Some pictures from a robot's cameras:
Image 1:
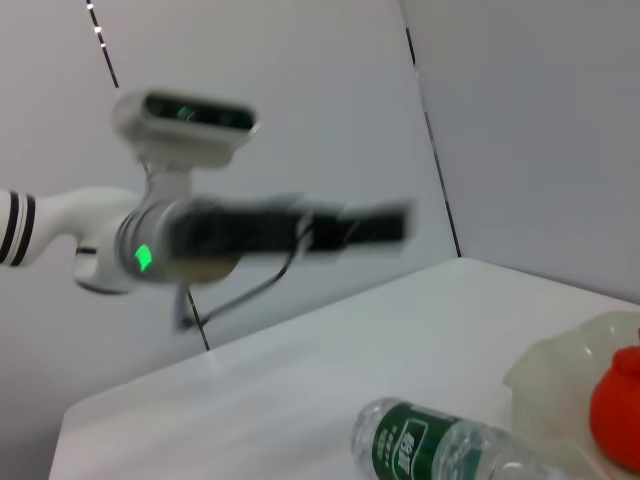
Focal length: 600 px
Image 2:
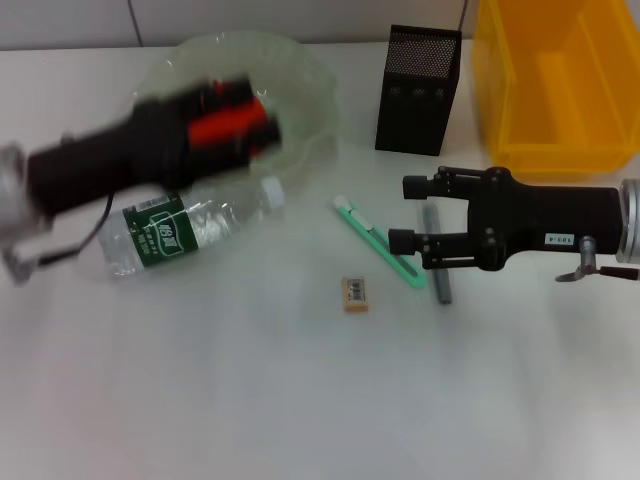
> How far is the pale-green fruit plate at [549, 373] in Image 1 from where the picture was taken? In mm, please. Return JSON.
{"value_mm": 457}
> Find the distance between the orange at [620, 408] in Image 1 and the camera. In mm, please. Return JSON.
{"value_mm": 389}
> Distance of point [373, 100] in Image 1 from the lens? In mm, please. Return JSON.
{"value_mm": 856}
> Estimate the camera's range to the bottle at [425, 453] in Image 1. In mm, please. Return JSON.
{"value_mm": 383}
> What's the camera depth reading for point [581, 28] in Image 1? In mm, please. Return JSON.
{"value_mm": 575}
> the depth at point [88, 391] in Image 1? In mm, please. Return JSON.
{"value_mm": 806}
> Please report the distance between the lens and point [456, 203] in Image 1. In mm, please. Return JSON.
{"value_mm": 893}
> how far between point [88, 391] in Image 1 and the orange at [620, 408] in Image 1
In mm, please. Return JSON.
{"value_mm": 658}
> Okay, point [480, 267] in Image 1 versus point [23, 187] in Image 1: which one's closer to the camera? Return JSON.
{"value": "point [23, 187] in Image 1"}
